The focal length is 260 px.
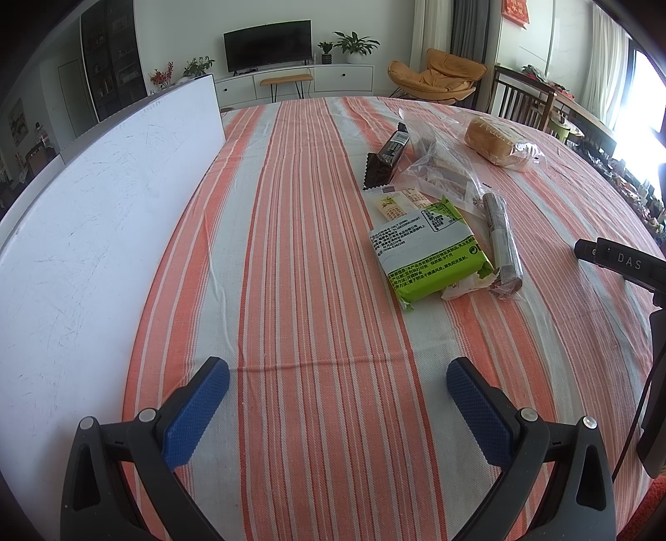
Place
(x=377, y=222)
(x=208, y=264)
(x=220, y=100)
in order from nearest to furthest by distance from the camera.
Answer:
(x=208, y=264), (x=377, y=222), (x=220, y=100)

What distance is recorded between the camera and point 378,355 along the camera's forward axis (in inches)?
4.64

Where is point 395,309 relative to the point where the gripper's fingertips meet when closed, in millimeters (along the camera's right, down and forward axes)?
(31, -22, 2)

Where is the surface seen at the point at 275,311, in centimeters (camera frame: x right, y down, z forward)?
(-3.2, 1.3, 13.2)

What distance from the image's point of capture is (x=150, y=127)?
120 millimetres

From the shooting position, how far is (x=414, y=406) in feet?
0.337

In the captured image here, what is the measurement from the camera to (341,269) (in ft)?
0.486

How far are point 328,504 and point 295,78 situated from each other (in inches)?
103.85

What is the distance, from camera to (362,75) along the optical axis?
193.6cm

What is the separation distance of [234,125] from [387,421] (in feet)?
1.386

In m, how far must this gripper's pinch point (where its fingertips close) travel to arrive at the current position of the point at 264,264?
0.068

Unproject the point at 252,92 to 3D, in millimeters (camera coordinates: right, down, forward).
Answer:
(-830, -1923, 1911)

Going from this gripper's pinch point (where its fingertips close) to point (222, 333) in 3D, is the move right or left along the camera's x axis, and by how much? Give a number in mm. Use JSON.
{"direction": "left", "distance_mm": 60}

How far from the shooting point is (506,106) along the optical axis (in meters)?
1.427

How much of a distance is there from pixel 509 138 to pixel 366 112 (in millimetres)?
230

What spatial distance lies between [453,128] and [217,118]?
1.068 feet

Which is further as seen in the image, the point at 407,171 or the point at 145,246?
the point at 407,171

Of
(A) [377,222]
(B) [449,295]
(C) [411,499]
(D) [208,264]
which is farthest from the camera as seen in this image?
(A) [377,222]

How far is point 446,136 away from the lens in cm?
29.1

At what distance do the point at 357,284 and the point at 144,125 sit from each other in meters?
0.183

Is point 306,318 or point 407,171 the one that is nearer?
point 306,318

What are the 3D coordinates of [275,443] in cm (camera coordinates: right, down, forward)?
(-2.6, 6.8, 9.3)

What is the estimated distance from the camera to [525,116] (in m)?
1.274

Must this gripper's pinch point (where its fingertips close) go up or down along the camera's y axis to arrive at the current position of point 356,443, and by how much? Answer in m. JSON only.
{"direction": "down", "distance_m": 0.032}

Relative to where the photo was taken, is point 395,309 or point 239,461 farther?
point 395,309

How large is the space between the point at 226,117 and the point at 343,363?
0.474m

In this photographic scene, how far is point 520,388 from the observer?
0.102 meters
